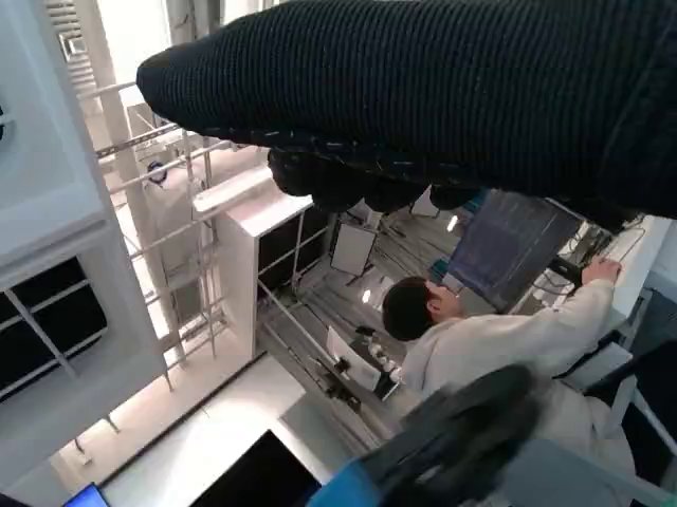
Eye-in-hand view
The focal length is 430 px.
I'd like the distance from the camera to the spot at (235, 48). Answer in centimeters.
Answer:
I'd say 7.1 cm.
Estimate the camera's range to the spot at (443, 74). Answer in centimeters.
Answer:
It's about 5.7 cm away.
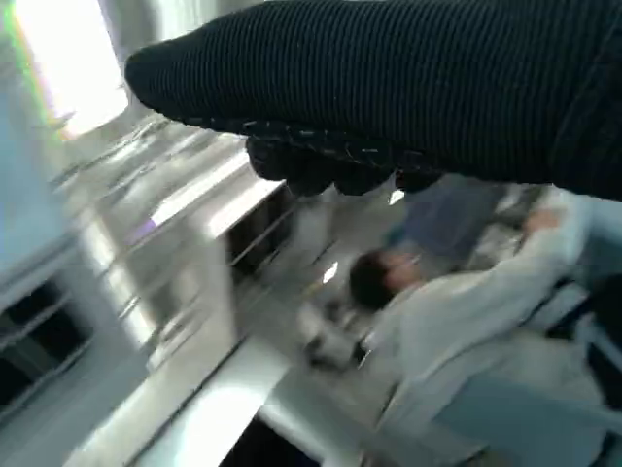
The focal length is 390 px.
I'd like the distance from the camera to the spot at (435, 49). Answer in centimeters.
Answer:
I'd say 5.7 cm.
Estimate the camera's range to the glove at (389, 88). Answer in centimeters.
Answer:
It's about 6.1 cm away.
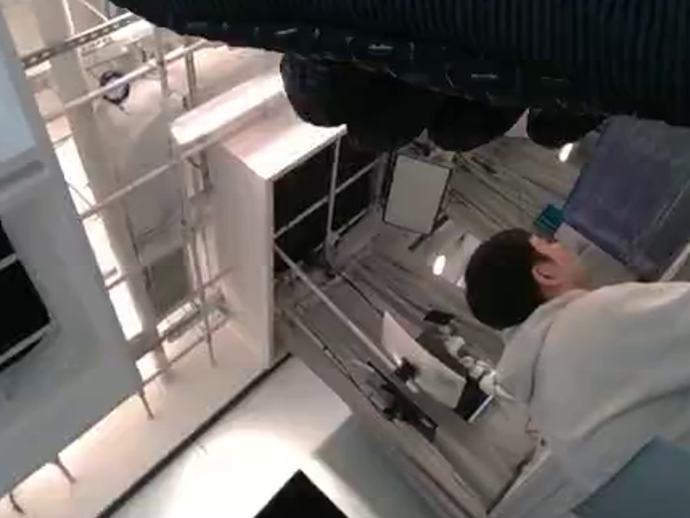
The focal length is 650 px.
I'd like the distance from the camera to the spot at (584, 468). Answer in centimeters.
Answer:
I'd say 102.3 cm.
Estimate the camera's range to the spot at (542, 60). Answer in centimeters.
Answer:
It's about 6.0 cm away.
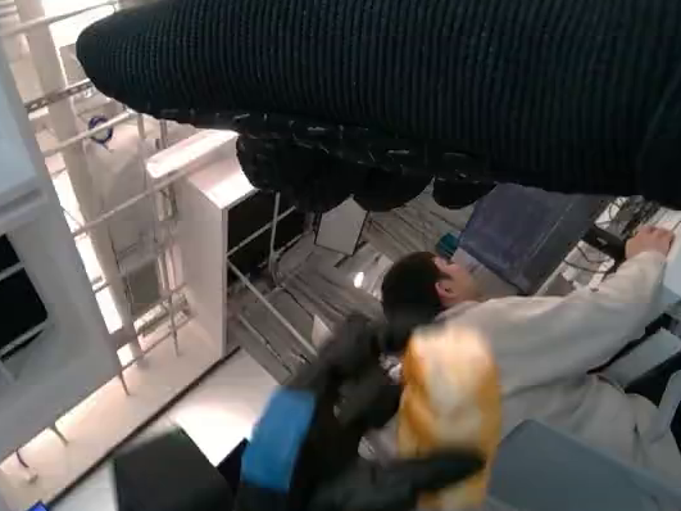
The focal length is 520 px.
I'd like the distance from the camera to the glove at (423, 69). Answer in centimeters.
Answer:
I'd say 7.4 cm.
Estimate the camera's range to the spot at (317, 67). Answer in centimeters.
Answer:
It's about 7.8 cm away.
